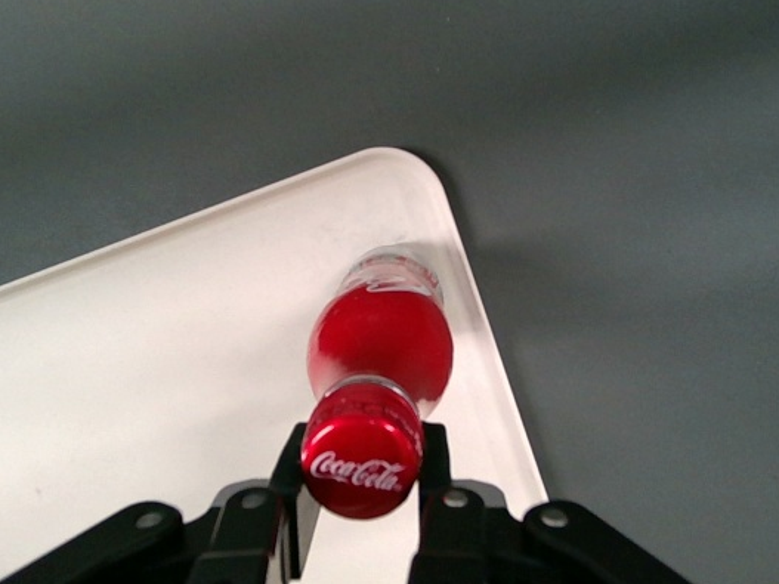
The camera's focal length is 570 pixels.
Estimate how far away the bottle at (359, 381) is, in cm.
18.4
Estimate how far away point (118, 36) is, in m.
0.310
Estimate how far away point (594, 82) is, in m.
0.291
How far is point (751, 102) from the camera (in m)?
0.285
